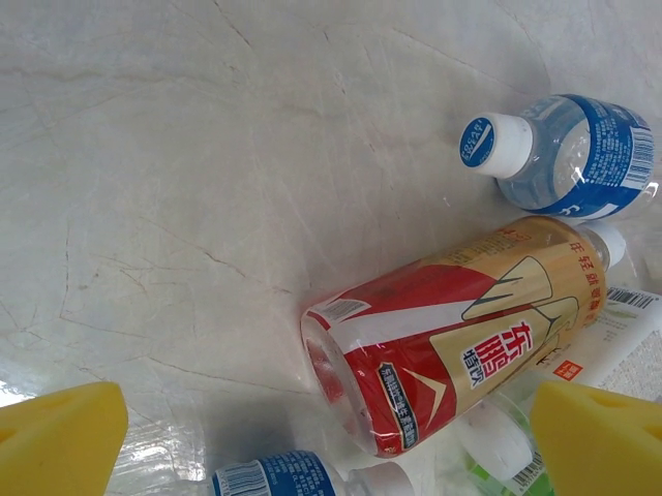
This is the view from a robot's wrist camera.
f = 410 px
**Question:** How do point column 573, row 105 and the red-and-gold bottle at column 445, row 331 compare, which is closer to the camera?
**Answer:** the red-and-gold bottle at column 445, row 331

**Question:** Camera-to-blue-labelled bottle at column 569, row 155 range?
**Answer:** roughly 7.6 inches

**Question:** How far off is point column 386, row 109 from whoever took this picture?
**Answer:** roughly 8.6 inches

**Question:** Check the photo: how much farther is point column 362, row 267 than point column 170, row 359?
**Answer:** roughly 1.3 inches

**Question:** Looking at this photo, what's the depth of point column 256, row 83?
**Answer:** roughly 7.5 inches

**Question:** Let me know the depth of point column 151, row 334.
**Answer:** roughly 7.1 inches

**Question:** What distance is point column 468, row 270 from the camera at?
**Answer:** roughly 7.0 inches

